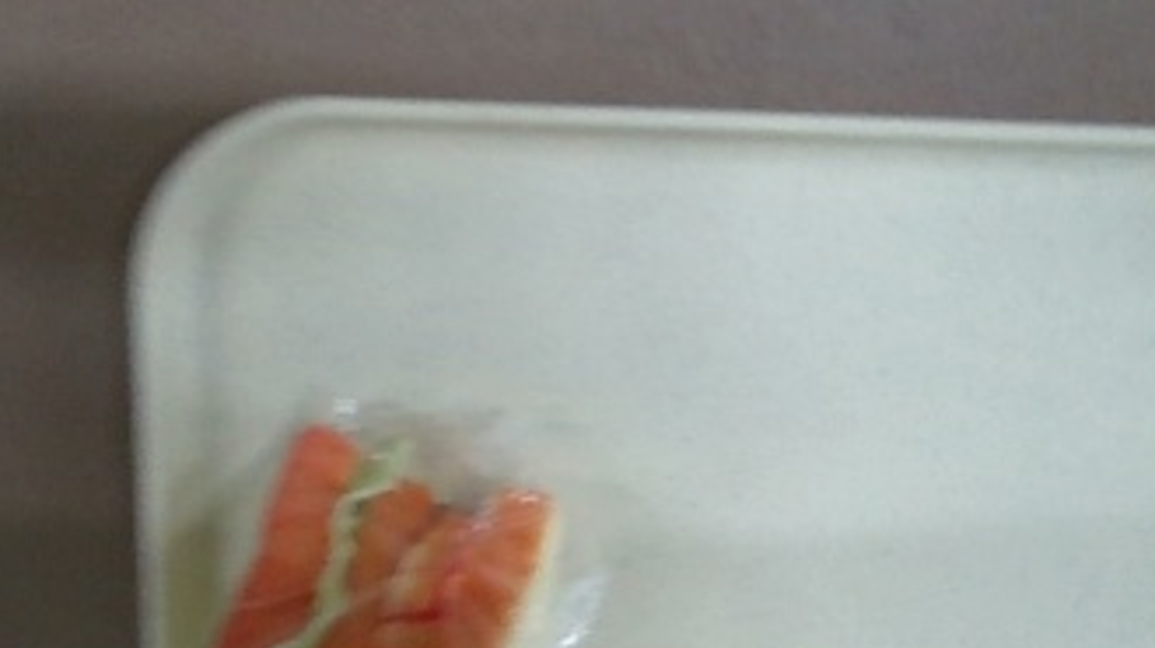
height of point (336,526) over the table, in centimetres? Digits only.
2.7
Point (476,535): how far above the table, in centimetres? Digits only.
2.8
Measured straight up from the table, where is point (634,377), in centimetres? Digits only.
0.0
